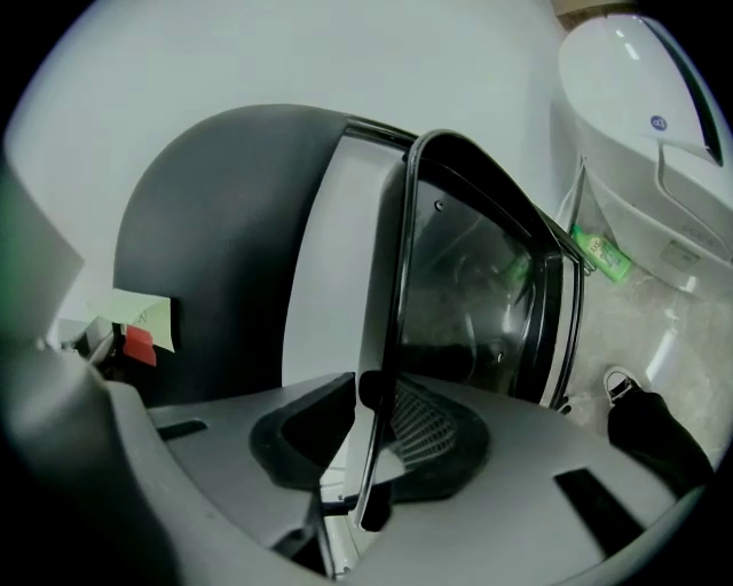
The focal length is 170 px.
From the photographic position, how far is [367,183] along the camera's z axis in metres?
0.179

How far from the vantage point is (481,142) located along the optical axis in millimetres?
198

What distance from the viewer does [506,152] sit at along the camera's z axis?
0.213 metres
